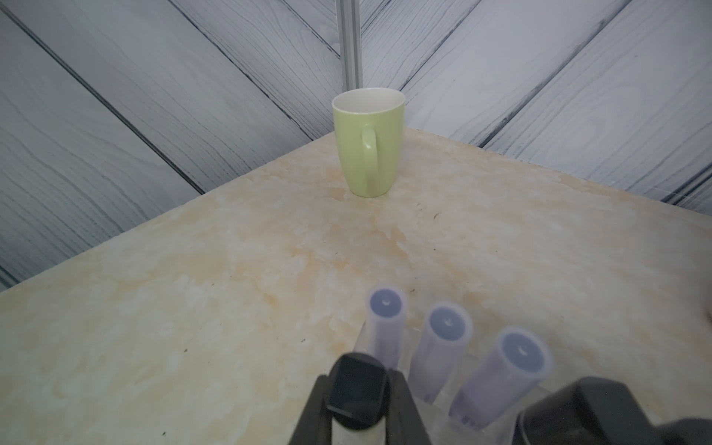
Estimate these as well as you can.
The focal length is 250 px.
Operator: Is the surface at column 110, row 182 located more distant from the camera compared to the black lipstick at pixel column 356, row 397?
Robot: Yes.
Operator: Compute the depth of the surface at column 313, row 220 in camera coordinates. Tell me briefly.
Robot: 29.2 centimetres.
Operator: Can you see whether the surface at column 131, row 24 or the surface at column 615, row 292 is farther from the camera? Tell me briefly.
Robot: The surface at column 131, row 24, by depth.
